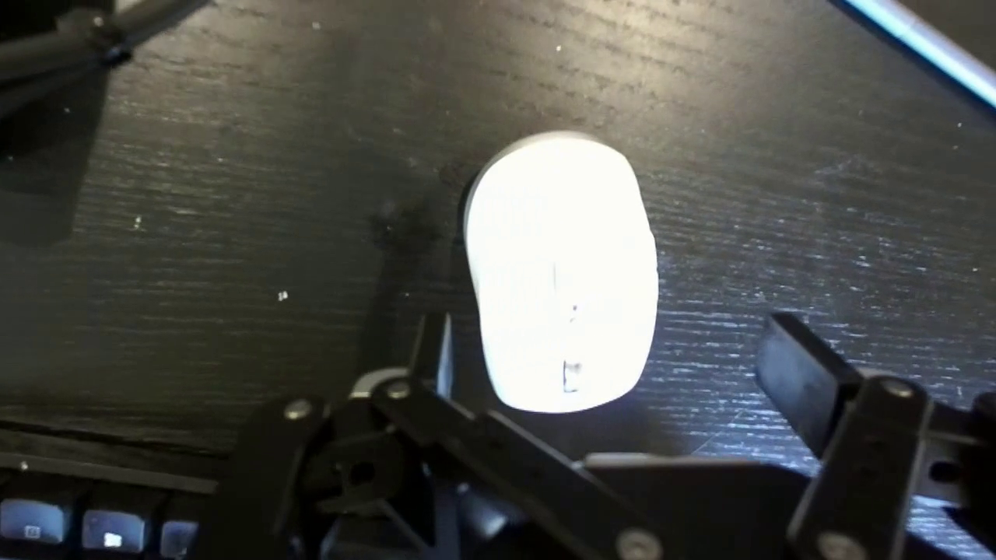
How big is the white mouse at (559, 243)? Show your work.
Actual span: about 9.5 cm
Endpoints: (541, 134), (588, 407)
Span in the image = sqrt((588 - 541)^2 + (407 - 134)^2) = 277 px
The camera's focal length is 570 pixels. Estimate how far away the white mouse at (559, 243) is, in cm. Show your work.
Distance from the camera = focal length * actual span / span in the image = 570 * 9.5 / 277 = 19.5 cm
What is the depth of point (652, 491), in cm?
8.9
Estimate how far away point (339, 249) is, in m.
0.202
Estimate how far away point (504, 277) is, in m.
0.187
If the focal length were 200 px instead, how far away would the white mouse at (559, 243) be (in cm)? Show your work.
Distance from the camera = focal length * actual span / span in the image = 200 * 9.5 / 277 = 6.9 cm
